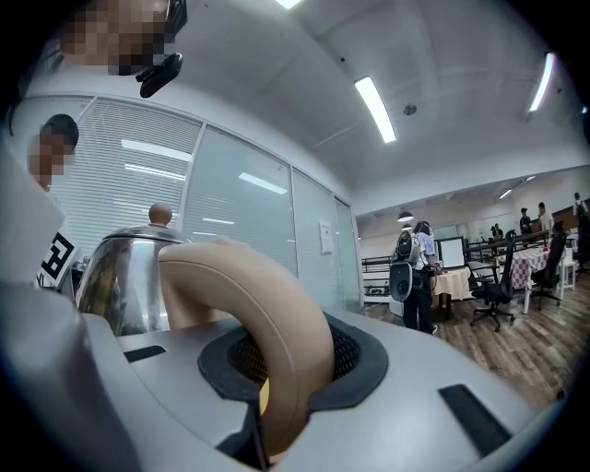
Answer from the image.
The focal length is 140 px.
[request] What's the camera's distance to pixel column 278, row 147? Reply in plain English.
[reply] Pixel column 278, row 147 has a depth from the camera of 1.57 m.
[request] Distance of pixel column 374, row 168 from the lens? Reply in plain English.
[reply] The distance between the lens and pixel column 374, row 168 is 2.87 m.
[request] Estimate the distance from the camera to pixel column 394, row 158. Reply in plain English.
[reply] Pixel column 394, row 158 sits 2.55 m from the camera.
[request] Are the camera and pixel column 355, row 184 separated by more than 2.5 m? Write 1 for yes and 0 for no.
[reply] 1
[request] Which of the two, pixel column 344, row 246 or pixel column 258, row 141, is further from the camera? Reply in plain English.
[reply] Measured from the camera, the farther of pixel column 344, row 246 and pixel column 258, row 141 is pixel column 344, row 246.
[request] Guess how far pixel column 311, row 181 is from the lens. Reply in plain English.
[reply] The camera is separated from pixel column 311, row 181 by 1.98 m.
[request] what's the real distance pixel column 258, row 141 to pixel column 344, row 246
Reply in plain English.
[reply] As the crow flies, pixel column 258, row 141 to pixel column 344, row 246 is 2.12 m.
